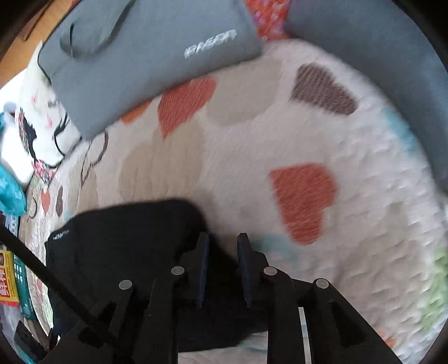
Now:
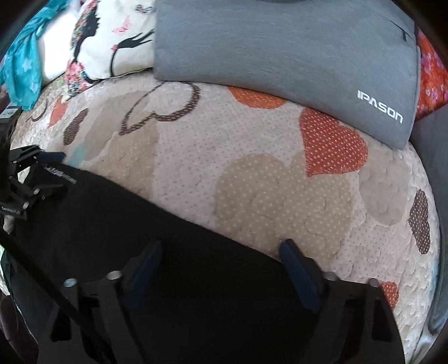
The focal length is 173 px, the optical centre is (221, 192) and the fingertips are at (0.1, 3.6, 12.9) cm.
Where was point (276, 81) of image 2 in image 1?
[138, 93]
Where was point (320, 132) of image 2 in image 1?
[173, 102]
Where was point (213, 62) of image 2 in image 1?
[103, 111]
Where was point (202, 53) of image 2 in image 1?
[96, 109]
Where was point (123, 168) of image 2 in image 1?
[86, 203]
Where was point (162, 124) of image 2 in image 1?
[96, 166]
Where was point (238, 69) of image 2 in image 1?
[116, 105]
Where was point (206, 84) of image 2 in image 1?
[111, 125]
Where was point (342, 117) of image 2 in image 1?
[191, 76]
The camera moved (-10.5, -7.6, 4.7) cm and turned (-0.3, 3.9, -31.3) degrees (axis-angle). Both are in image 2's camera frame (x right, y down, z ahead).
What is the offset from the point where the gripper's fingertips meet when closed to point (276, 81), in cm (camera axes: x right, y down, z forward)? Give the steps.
Same point in image 1: (138, 93)
Lens distortion: too large to triangulate
Depth ≈ 15.6 cm
Right of the camera ≈ 6.1 cm
Down from the camera ≈ -12.3 cm
From the fingertips = (right, down, depth) - fingertips = (6.1, -12.3, 15.6) - (0.1, 3.6, 12.9) = (6.0, -15.9, 2.7) cm
Between the fingers? no
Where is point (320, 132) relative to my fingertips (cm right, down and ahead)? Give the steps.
Same point in image 1: (173, 102)
Lens distortion: too large to triangulate
Depth ≈ 14.5 cm
Right of the camera ≈ 10.0 cm
Down from the camera ≈ -6.1 cm
From the fingertips = (right, down, depth) - fingertips = (10.0, -6.1, 14.5) - (0.1, 3.6, 12.9) = (9.9, -9.7, 1.6) cm
Between the fingers? no
